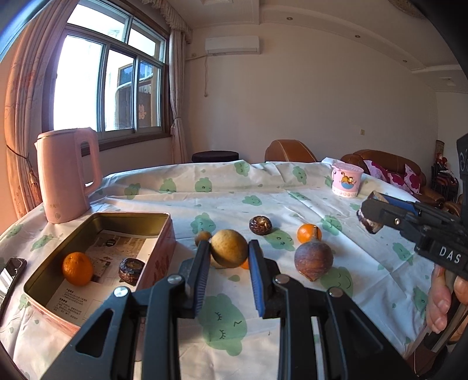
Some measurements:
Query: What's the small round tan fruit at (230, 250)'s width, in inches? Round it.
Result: about 1 inch
